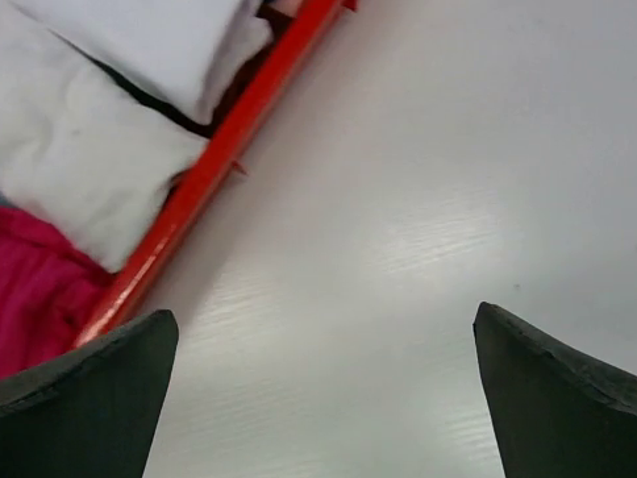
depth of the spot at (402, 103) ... 381 millimetres
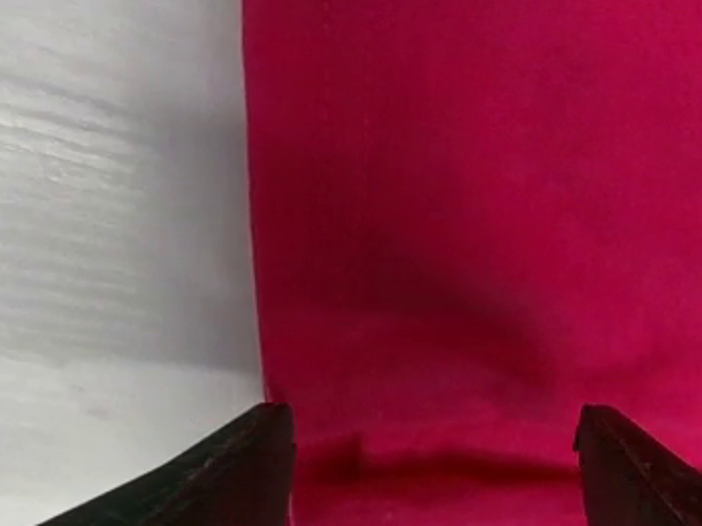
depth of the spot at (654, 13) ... 128 millimetres
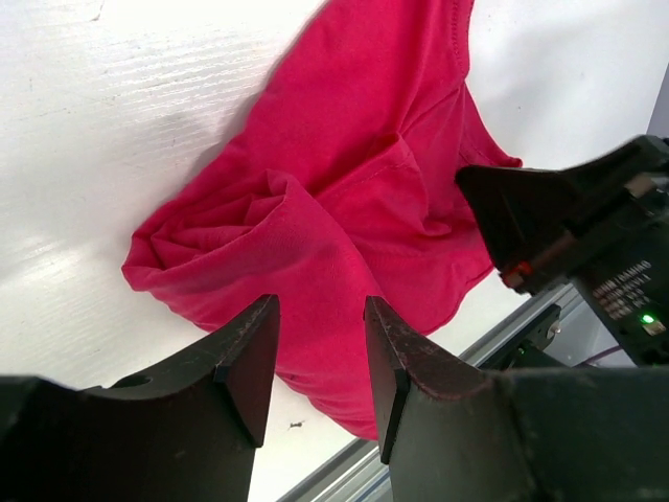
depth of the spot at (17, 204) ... 143 millimetres
